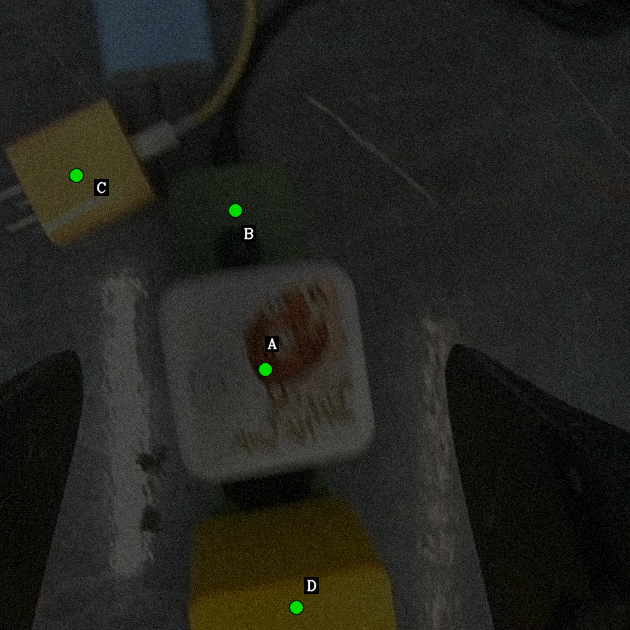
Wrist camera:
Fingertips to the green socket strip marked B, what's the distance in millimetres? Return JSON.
{"estimate_mm": 113}
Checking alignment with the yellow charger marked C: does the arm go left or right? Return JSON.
{"estimate": "left"}
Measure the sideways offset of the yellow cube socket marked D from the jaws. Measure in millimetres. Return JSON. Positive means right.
{"right_mm": 9}
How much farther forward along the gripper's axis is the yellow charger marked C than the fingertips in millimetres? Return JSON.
{"estimate_mm": 109}
